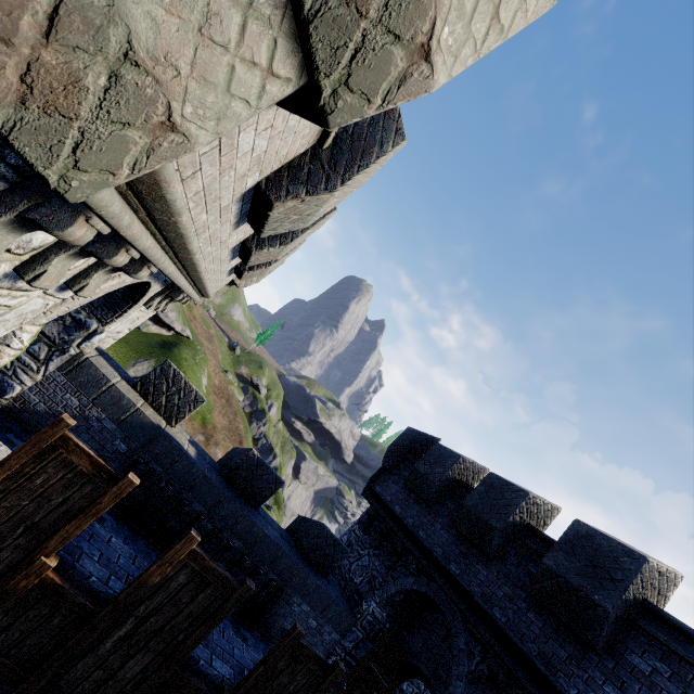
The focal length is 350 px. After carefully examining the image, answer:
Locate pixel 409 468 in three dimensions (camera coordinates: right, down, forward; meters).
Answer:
(2.28, 4.45, 12.66)

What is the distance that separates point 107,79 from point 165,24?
1.00ft

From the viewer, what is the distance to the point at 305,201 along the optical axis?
3.67 metres

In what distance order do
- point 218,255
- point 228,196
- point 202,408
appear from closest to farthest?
1. point 228,196
2. point 218,255
3. point 202,408

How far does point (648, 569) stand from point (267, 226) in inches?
337

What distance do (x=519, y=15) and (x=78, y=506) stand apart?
225 inches

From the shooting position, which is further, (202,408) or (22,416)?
(202,408)

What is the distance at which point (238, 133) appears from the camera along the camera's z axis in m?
2.23

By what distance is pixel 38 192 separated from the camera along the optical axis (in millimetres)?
2117

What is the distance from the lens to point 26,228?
7.47ft

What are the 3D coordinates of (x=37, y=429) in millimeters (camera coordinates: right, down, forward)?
(-6054, 1622, 6785)

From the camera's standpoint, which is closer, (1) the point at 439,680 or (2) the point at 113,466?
(2) the point at 113,466

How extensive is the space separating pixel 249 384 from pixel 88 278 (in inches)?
2553

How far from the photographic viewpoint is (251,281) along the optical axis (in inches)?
444

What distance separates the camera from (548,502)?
872 cm

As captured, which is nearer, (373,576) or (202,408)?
(373,576)

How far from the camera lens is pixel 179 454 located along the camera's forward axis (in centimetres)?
768

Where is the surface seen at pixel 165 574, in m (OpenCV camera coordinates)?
(-2.17, 2.71, 4.14)

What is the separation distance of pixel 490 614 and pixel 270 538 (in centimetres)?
512

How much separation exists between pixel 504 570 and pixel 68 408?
32.7 ft

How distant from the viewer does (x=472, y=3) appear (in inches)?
71.2

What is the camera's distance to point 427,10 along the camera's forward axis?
170 centimetres

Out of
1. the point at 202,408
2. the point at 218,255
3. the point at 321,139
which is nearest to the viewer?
the point at 321,139
